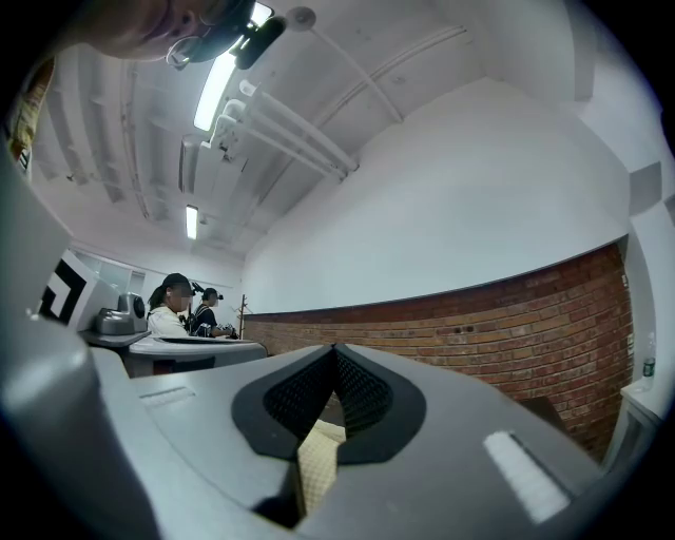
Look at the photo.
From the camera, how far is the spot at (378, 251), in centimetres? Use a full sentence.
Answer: The distance from the camera to the spot at (378, 251) is 110.6 cm.
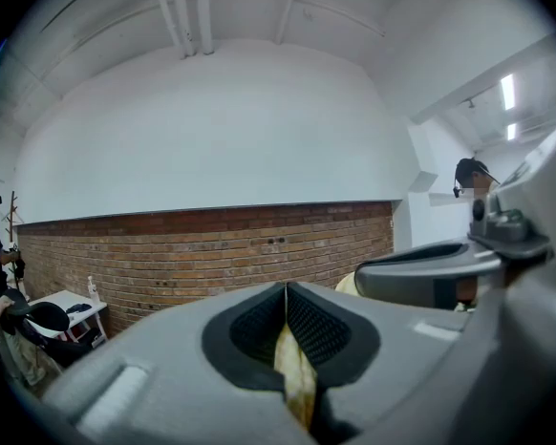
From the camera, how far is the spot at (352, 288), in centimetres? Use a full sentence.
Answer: The distance from the camera to the spot at (352, 288) is 11.3 cm.
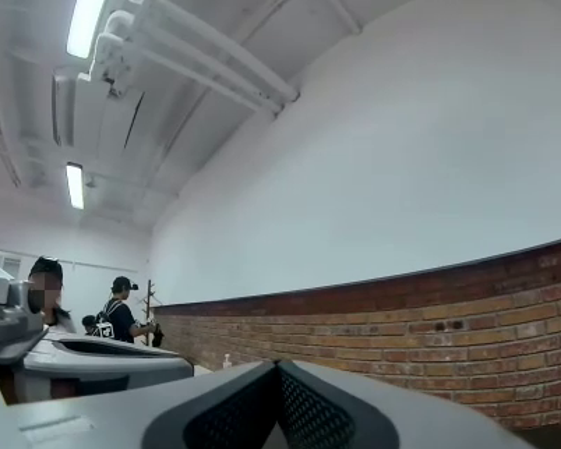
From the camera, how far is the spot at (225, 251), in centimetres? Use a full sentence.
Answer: The distance from the camera to the spot at (225, 251) is 165.2 cm.
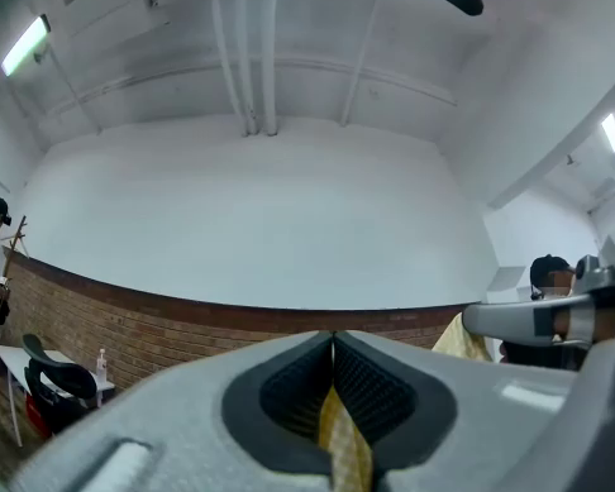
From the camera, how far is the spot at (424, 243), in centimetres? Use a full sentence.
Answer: The distance from the camera to the spot at (424, 243) is 116.2 cm.
